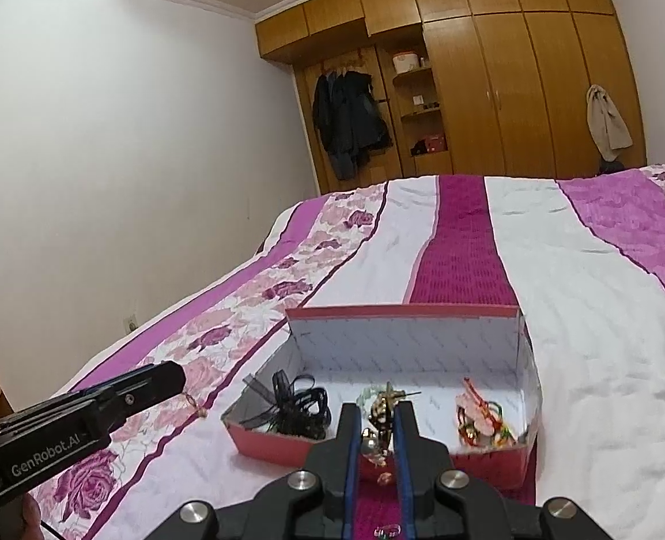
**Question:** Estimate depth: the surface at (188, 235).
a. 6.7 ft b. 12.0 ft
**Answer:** a

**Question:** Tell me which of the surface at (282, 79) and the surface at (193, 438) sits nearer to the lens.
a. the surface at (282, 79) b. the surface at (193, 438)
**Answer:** b

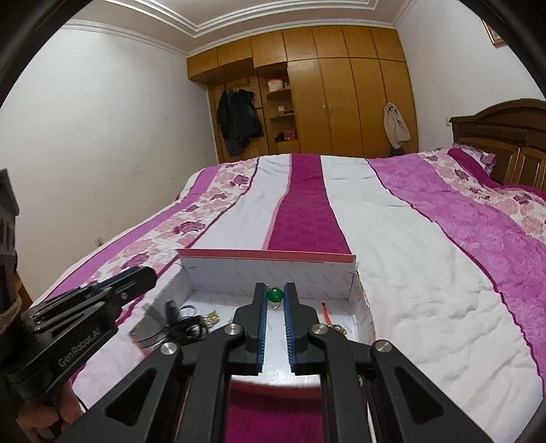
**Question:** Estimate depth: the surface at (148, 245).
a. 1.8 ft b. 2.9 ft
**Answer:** a

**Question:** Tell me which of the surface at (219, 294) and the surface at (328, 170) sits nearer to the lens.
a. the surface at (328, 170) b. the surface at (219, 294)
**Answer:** b

